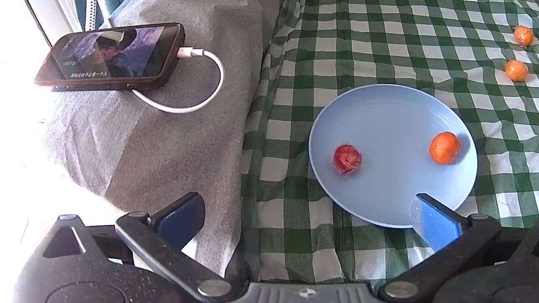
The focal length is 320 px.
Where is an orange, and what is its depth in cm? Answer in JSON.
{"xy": [444, 148], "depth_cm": 33.7}
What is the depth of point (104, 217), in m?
0.189
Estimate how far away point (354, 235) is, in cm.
30.8
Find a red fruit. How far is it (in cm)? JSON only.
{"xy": [347, 159], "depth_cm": 33.6}
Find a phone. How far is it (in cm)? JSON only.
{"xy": [110, 57], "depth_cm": 24.3}
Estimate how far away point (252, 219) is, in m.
0.306
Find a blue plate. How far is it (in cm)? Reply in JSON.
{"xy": [387, 108], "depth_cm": 40.6}
